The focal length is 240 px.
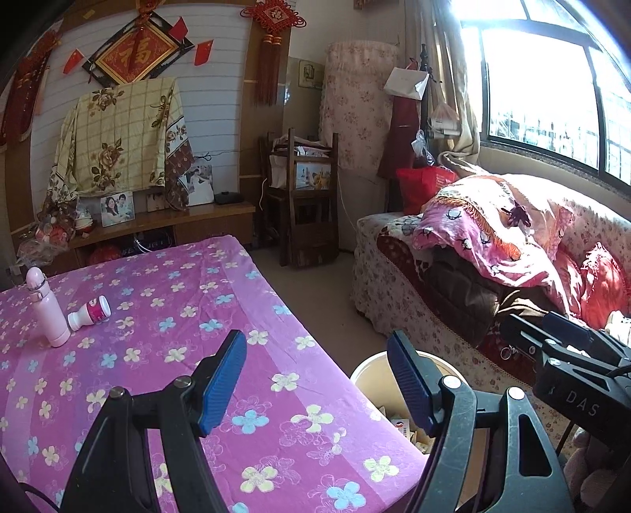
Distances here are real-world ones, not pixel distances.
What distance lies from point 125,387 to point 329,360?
33.4cm

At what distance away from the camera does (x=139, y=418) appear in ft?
0.186

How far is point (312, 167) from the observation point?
1.476 metres

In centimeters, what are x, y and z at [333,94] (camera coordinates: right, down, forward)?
(13.3, -129.9, 143.6)

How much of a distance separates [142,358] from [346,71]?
1.962m

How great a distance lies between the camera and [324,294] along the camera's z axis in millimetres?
1359

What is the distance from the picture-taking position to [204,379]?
0.253ft

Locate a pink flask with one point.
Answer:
(45, 308)

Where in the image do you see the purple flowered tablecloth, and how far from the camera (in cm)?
[158, 316], 41.6 cm

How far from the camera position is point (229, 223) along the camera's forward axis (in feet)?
4.850

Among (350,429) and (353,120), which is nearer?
(350,429)

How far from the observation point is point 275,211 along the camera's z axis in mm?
1676

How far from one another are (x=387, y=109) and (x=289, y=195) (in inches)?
37.86

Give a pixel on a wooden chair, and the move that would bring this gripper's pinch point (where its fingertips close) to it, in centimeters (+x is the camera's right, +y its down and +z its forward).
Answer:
(304, 213), offset (-7.4, -43.4, 152.5)

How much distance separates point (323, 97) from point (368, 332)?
1.680 m

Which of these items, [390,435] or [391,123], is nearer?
[390,435]

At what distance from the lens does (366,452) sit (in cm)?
22.3

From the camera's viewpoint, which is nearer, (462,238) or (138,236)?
(462,238)

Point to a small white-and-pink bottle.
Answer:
[89, 314]

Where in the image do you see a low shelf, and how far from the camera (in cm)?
(166,221), 125.5 cm

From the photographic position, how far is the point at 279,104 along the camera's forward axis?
5.115ft

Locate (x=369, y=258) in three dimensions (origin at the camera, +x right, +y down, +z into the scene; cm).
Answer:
(23.1, -5.3, 100.3)
